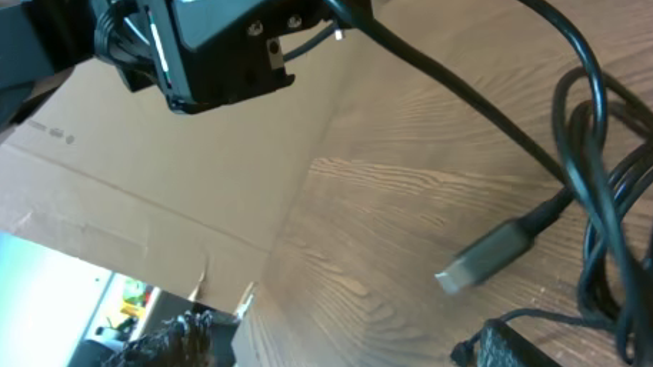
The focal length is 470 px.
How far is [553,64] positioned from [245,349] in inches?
29.19

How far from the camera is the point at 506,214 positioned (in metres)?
0.406

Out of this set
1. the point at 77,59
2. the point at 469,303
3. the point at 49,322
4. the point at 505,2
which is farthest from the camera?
the point at 49,322

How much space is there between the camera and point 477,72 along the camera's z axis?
548 millimetres

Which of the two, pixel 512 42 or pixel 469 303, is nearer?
pixel 469 303

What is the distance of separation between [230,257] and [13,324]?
348.6 centimetres

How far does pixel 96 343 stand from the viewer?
3672 mm

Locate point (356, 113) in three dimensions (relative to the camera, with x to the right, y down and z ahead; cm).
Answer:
(5.9, -13.5, 88.8)

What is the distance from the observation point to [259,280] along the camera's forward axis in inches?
39.55

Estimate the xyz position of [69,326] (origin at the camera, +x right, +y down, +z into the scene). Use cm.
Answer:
(-198.7, 110.4, 369.5)

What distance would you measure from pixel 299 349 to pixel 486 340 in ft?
2.066

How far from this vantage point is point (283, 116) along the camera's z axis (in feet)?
3.271

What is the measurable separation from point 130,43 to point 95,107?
0.732 m

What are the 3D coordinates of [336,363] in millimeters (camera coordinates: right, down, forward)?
(13, 217, 567)

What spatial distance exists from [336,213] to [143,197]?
40.3cm

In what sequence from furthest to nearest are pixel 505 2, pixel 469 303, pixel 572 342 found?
pixel 505 2 → pixel 469 303 → pixel 572 342

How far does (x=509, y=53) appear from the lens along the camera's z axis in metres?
0.503

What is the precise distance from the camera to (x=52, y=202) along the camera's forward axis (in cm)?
87.0

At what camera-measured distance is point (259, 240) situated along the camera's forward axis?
3.282ft

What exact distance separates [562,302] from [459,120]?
0.270 metres

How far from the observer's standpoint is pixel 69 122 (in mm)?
867

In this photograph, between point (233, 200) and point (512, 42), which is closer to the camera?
point (512, 42)

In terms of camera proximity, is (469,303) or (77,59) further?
(469,303)
